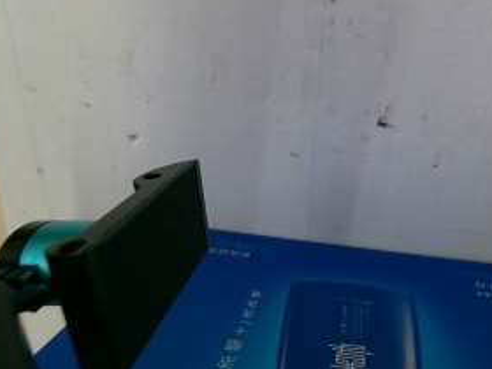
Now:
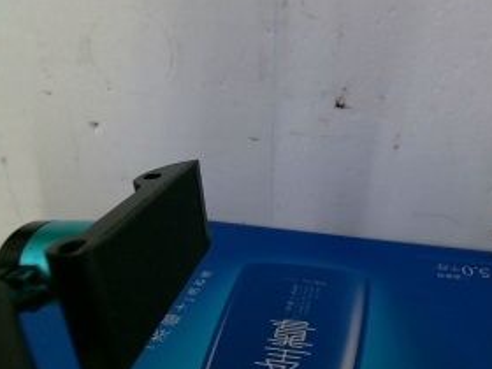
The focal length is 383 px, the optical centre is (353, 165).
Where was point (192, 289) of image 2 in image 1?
[246, 310]
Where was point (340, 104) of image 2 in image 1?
[382, 123]
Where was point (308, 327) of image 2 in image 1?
[366, 352]
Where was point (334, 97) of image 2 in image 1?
[377, 116]
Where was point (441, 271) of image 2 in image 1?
[480, 289]
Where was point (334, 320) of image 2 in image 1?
[389, 344]
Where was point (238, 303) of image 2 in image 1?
[294, 326]
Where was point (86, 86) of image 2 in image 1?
[126, 100]
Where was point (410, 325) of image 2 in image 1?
[461, 348]
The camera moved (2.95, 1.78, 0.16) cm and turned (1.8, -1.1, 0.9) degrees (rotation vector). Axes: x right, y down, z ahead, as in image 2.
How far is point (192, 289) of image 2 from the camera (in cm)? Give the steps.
Match in image 1: (246, 310)
Lens distortion: small
With the camera's turn undone = (246, 310) rotated by (-1.8, 1.1, -0.9) degrees = (255, 325)
Disparity in x = 255 - 192 = 63 px
Pixels from centre = 255 - 353 = -98 px
Depth = (focal length * move right - pixels from centre * move ahead) / disparity = (383 * 2.95 - (-98) * 0.16) / 63 = (1129.85 - (-15.68)) / 63 = 1145.53 / 63 = 18.2 cm
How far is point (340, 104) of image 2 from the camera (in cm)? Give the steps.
Match in image 1: (382, 123)
Lens distortion: small
With the camera's turn undone = (382, 123) rotated by (-1.8, 1.1, -0.9) degrees = (389, 135)
Disparity in x = 389 - 340 = 49 px
Pixels from centre = 389 - 353 = 36 px
Depth = (focal length * move right - pixels from centre * move ahead) / disparity = (383 * 2.95 - 36 * 0.16) / 49 = (1129.85 - 5.76) / 49 = 1124.09 / 49 = 22.9 cm
